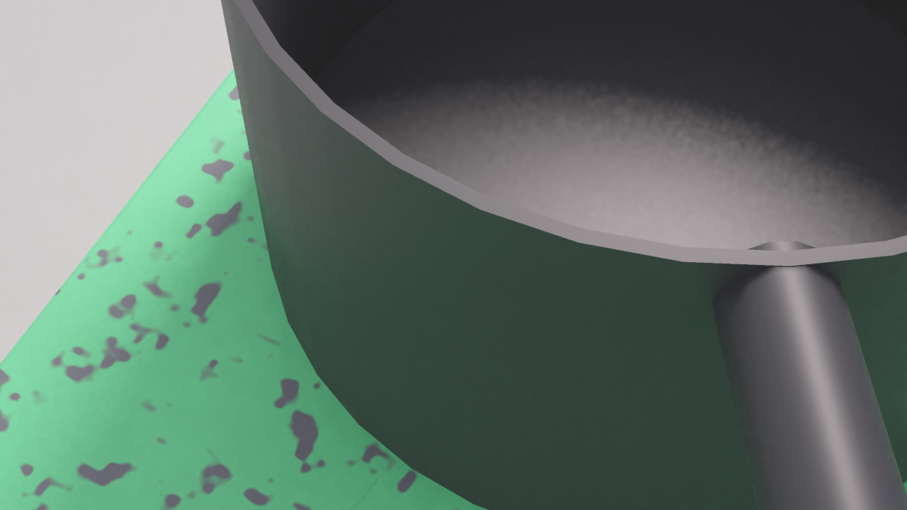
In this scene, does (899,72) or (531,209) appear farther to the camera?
(899,72)

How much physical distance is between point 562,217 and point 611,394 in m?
0.11

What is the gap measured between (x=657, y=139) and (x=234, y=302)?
118mm

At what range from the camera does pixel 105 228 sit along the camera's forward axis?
1166 mm

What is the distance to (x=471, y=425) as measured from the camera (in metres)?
0.33

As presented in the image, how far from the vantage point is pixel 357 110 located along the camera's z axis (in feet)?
1.40

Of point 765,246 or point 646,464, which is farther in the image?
point 646,464

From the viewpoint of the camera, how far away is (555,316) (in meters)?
0.29

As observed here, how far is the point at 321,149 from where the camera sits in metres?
0.29

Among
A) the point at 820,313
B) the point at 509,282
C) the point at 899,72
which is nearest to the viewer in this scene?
the point at 820,313

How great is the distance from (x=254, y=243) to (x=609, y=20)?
119mm

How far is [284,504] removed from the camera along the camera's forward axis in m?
0.36

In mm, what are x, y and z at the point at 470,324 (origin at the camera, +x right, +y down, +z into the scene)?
(3, 13, 301)

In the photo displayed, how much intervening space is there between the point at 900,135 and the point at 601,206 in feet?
0.27

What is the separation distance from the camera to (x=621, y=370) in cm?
29.6

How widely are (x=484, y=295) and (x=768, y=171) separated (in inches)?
5.88

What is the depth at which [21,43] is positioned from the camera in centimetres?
126.9

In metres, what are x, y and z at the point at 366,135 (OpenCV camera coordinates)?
(-0.015, -0.021, 0.278)

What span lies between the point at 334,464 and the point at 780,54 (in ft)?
0.56

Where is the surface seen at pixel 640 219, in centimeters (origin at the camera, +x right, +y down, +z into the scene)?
(4.7, -0.9, 40.6)

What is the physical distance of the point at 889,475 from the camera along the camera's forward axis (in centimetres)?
23.5

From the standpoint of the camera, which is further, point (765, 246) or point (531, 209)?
point (531, 209)

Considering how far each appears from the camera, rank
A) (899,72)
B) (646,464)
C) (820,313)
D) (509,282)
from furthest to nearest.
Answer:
(899,72), (646,464), (509,282), (820,313)
